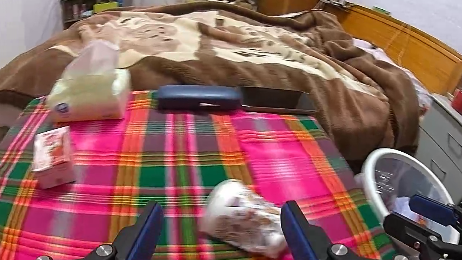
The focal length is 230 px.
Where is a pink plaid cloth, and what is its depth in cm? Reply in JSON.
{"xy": [171, 167], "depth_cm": 28.3}
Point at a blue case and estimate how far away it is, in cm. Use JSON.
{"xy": [198, 98], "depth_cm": 37.5}
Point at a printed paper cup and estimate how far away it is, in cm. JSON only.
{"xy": [245, 223], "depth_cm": 20.2}
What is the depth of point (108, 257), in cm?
6.9
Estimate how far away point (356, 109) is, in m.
0.69
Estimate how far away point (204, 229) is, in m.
0.22
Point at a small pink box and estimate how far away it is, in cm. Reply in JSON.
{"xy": [54, 156], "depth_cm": 22.2}
